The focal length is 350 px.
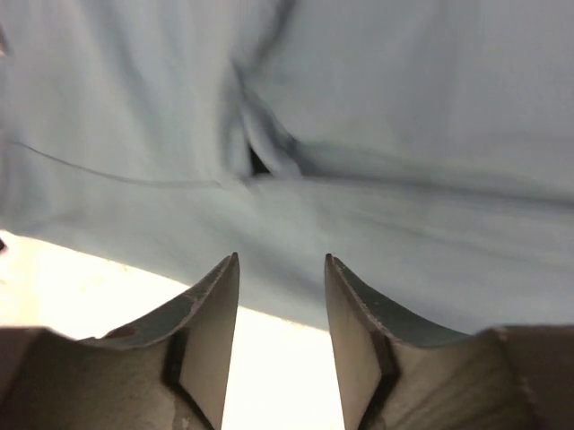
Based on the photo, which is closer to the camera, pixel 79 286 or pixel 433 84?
pixel 433 84

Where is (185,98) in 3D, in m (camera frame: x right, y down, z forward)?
(-0.063, -0.074, 0.221)

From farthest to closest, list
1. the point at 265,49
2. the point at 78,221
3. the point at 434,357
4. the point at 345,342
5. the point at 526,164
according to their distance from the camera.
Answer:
the point at 78,221 → the point at 265,49 → the point at 526,164 → the point at 345,342 → the point at 434,357

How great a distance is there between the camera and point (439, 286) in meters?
0.191

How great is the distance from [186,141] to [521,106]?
18.6 centimetres

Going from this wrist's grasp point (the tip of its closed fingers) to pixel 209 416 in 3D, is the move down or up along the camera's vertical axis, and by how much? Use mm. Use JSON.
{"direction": "down", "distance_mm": 34}

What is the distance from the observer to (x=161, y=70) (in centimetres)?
22.2

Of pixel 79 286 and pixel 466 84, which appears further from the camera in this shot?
pixel 79 286

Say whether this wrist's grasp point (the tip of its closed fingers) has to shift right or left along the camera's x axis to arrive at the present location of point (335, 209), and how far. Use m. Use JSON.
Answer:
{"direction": "right", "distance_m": 0.031}

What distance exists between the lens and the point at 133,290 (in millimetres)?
281

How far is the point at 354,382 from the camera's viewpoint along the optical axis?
0.299 feet

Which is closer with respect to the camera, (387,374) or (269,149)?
(387,374)

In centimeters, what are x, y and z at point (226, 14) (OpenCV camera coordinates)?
(-3.4, -11.5, 19.8)

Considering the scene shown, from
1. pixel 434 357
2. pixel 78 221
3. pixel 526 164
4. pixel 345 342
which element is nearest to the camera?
pixel 434 357

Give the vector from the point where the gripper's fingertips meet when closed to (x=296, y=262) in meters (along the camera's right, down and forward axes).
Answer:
(0.009, 0.008, 0.071)

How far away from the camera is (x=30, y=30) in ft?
0.836

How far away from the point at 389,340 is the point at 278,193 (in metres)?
0.156

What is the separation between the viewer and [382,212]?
0.193 m

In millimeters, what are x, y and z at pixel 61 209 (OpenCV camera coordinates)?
(-186, -6, 289)

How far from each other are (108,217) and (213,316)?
21.0cm

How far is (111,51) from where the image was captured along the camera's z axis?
0.233 meters

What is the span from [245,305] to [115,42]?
198 mm

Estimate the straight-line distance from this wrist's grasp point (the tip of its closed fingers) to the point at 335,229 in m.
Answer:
0.066

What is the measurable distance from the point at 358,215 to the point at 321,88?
0.239 feet

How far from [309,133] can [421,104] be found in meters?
0.060

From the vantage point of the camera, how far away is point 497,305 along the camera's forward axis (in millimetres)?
183

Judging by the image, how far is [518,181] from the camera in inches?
6.53
